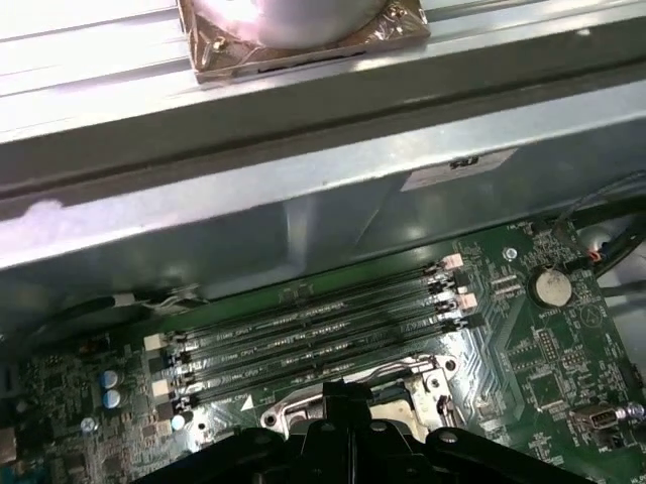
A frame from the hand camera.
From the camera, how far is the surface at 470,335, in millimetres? 211mm
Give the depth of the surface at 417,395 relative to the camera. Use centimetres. 19.6cm
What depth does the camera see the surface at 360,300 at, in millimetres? 209mm
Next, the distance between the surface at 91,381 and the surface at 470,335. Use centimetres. 19.4cm
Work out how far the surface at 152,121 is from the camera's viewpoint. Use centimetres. 6.2cm
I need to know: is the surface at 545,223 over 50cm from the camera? no
